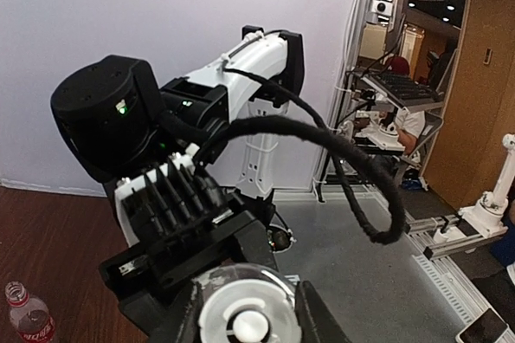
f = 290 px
If the photo were rotated 180 degrees, which side of the white cap located at (250, 326) would the shorter bottle located at (31, 319) be on, right or left?
[A] left [B] right

B

Suppose the white cap located at (250, 326) is centered in the frame; which way should the camera turn to center the shorter bottle located at (31, 319) instead, right or left?
[A] right [B] left

B

